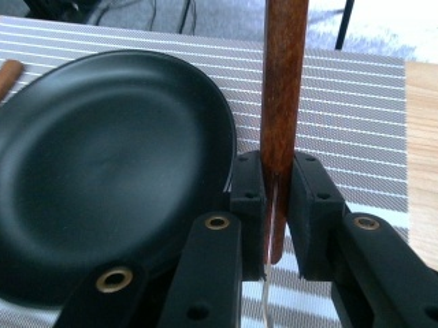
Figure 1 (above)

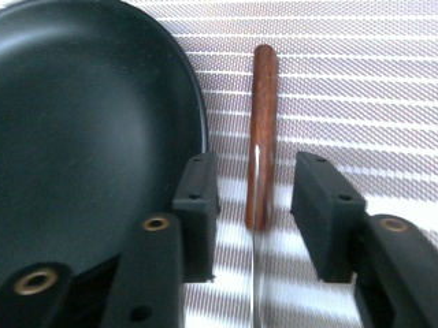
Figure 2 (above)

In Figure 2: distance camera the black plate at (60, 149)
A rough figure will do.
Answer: 18 cm
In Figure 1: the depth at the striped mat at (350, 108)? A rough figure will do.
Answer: 24 cm
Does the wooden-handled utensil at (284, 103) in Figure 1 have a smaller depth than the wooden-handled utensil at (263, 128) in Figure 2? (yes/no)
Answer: Yes
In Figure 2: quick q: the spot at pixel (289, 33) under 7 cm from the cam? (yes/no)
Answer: No
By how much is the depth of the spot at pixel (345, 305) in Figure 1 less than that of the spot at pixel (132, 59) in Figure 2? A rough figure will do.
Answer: 11 cm
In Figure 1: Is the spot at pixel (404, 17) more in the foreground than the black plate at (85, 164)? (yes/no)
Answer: No
